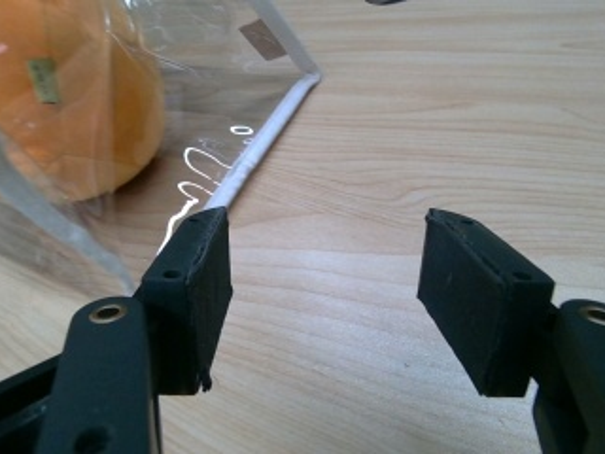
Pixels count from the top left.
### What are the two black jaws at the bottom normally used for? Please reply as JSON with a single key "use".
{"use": "gripping and holding objects"}

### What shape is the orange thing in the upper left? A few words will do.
Rounded, roughly like a ball

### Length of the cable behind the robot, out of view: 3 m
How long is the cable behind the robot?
The cable behind the robot is 3 m long.

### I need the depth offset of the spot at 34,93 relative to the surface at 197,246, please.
9.3 centimetres.

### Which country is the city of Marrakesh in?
Marrakesh is in Morocco.

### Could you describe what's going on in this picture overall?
Two black gripper fingers reach in over a pale surface with a wood grain pattern. On the left, a rounded orange object sits in or behind clear plastic with a whitish edge. The space between the fingers looks empty.

